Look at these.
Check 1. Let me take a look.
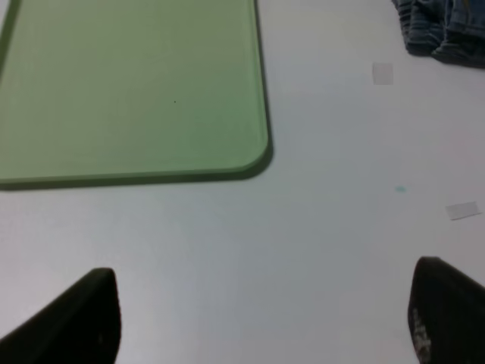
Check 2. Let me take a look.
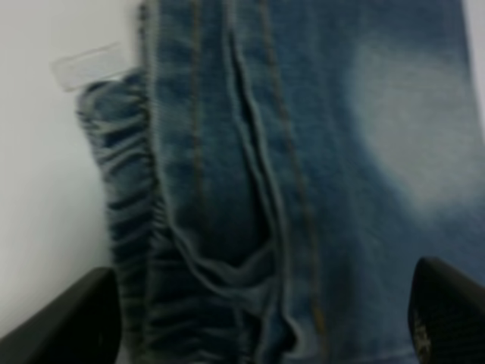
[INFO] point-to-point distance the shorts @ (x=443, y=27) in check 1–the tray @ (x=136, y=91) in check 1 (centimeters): 28
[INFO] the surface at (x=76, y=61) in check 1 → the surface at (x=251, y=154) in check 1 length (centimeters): 18
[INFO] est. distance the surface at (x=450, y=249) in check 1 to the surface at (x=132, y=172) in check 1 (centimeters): 23
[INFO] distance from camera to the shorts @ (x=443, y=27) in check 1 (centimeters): 41
